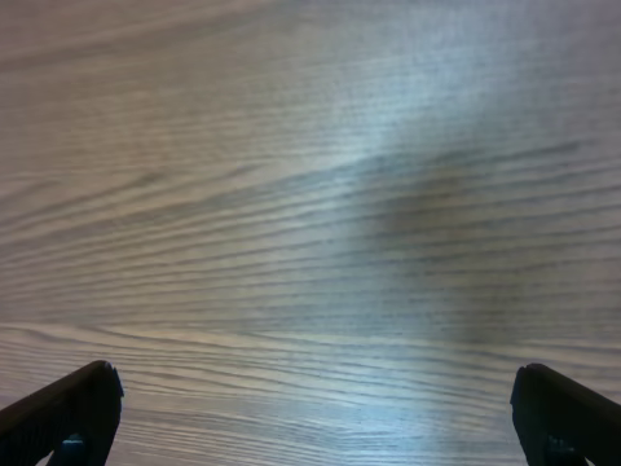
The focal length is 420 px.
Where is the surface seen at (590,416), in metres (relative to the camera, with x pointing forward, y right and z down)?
(0.069, 0.047, 0.031)

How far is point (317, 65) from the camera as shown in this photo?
25.7cm

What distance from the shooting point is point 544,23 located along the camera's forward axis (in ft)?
0.73

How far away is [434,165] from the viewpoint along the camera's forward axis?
252mm

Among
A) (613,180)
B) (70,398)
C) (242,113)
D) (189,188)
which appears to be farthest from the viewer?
(189,188)

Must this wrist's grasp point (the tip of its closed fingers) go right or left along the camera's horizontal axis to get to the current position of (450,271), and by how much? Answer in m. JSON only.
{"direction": "right", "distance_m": 0.087}

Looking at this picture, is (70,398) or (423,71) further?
(423,71)

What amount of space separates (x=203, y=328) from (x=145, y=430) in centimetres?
11.7

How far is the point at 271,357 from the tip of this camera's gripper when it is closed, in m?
0.22

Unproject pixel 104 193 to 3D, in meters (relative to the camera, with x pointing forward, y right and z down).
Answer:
(0.315, -0.155, -0.030)

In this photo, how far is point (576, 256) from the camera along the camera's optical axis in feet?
0.79

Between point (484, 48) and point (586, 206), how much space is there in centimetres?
10.7

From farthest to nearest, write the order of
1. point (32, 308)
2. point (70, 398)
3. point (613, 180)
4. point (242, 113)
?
1. point (32, 308)
2. point (242, 113)
3. point (613, 180)
4. point (70, 398)

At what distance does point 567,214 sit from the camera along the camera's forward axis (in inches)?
9.40

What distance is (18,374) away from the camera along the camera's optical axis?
0.38 metres

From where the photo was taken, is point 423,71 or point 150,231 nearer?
point 423,71

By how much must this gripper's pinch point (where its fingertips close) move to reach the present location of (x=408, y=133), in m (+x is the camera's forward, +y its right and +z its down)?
(0.157, 0.058, -0.094)

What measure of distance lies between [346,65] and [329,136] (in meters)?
0.04

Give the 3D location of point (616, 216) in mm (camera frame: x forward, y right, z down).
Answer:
(232, 173, -9)

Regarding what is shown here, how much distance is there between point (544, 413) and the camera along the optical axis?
0.271 ft

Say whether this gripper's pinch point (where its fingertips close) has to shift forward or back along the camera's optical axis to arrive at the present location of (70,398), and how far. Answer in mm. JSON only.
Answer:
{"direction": "back", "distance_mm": 18}

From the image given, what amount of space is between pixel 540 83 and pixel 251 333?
0.801 feet

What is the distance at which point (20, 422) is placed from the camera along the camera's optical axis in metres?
0.07

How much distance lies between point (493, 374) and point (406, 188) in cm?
13.3

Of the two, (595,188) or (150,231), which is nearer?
(595,188)

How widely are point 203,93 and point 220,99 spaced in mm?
13

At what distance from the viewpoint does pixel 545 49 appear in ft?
0.74
